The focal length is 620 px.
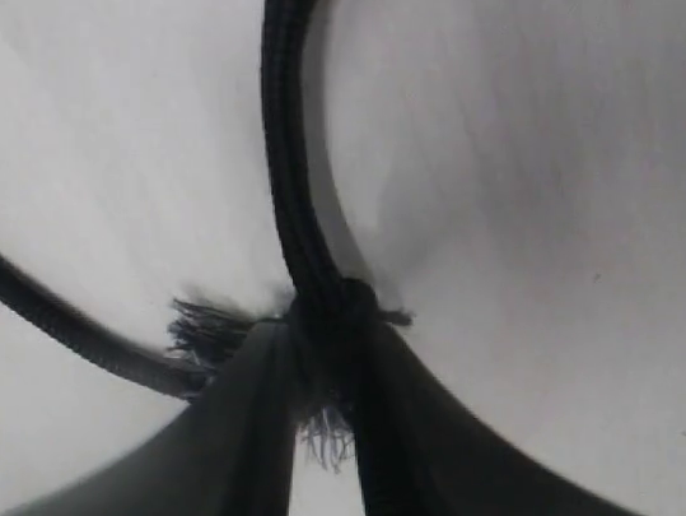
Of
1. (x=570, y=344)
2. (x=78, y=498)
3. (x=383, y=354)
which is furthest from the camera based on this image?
(x=570, y=344)

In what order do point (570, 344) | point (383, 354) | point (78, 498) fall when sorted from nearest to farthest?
point (78, 498) → point (383, 354) → point (570, 344)

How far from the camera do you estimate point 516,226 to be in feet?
0.414

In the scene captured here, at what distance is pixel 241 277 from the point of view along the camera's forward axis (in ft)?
0.498

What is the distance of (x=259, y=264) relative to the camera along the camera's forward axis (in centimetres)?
14.8

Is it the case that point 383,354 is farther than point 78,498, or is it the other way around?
point 383,354

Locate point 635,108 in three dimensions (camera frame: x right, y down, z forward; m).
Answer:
(0.050, -0.026, 0.109)

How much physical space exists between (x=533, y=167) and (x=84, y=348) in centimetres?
12.8

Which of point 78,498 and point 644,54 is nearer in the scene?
point 78,498

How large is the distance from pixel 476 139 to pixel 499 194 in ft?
0.041

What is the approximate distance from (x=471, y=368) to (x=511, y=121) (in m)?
0.061

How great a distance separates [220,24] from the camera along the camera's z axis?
4.53 inches

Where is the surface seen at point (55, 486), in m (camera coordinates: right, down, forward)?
(-0.101, 0.080, 0.223)

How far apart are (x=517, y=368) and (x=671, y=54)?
0.244ft

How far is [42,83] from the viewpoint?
0.128 m

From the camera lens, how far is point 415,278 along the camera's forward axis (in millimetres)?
138

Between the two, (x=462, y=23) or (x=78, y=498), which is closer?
(x=78, y=498)

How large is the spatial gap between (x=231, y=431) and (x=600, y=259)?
84mm

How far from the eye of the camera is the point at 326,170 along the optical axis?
0.127 meters

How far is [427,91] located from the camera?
0.374 ft

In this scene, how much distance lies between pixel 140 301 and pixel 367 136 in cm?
7.8

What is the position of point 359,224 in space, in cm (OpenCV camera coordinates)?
(0.4, -0.7, 13.2)

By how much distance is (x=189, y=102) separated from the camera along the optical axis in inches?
4.98
